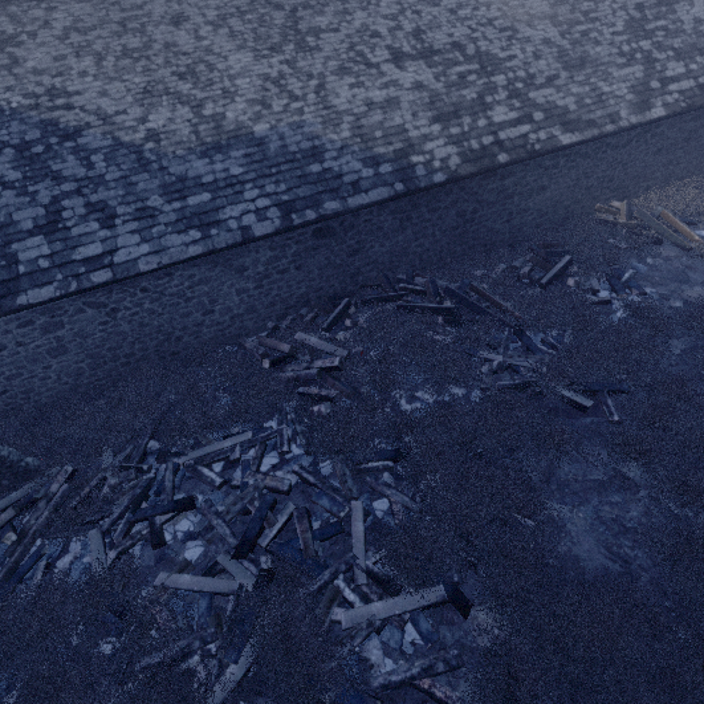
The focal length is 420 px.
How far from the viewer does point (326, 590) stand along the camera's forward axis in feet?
20.2

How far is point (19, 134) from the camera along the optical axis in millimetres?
9449

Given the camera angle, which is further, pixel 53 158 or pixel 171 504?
pixel 53 158

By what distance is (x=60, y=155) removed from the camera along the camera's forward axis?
9.51 m

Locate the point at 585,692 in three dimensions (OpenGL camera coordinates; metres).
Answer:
(2.56, -3.74, -4.81)

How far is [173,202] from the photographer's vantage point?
9744mm

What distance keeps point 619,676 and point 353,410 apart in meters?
5.40

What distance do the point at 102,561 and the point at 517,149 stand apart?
526 inches

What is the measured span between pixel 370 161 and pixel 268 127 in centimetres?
271

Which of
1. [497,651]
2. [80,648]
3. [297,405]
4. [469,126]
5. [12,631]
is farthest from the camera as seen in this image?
[469,126]

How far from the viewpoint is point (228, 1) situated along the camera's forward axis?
11.2 metres

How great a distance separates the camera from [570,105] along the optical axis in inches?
483

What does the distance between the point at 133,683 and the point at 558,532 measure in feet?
19.9

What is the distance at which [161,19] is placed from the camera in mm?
10704

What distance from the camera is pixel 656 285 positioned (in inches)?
429

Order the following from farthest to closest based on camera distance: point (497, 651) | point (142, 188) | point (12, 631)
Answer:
point (142, 188)
point (12, 631)
point (497, 651)

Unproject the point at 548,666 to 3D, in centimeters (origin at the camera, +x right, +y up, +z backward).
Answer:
(234, -375, -522)

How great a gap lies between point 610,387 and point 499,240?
641 cm

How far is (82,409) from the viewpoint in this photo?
9791 mm

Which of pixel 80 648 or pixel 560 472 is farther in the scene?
pixel 560 472

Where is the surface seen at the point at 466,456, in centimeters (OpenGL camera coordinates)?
(203, -185, -763)

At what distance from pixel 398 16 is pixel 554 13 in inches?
207

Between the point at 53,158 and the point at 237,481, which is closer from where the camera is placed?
the point at 237,481
